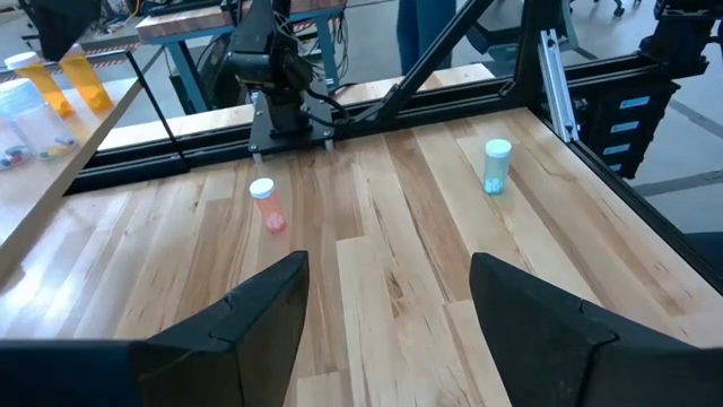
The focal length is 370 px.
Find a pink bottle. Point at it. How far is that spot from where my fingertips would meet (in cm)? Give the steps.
Where the fingertips would meet: at (397, 270), depth ≈ 11.0 cm
Pink bottle: at (262, 188), depth ≈ 38.8 cm
Ahead = object depth − fingertip depth = 38.8 − 11.0 = 27.8 cm
Right of the fingertips ≈ -11.7 cm
Down from the fingertips ≈ -3.9 cm
Straight-line distance = √(ahead² + right² + down²) = √(27.8² + (-11.7)² + (-3.9)²) = 30.4 cm
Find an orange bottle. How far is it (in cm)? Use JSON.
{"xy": [24, 62], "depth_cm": 33.7}
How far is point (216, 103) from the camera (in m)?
1.823
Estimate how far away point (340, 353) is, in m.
0.305
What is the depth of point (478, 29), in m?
1.940
